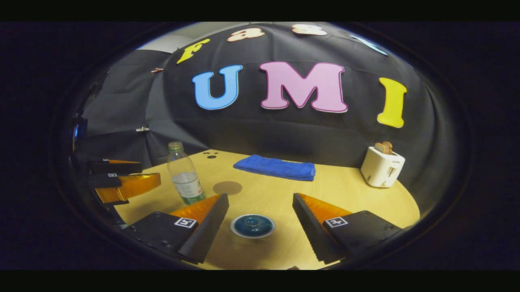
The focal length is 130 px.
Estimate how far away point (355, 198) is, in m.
0.322
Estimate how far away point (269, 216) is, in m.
0.294
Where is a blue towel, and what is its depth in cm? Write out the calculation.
Location: (269, 166)
Endpoints: (237, 161), (315, 173)
Apparent size = sqrt((315 - 237)**2 + (173 - 161)**2) = 79 px
Physical size ~ 35.2 cm
Depth = focal length * physical size / apparent size = 130 * 35.2 / 79 = 57.9 cm
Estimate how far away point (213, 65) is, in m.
0.591
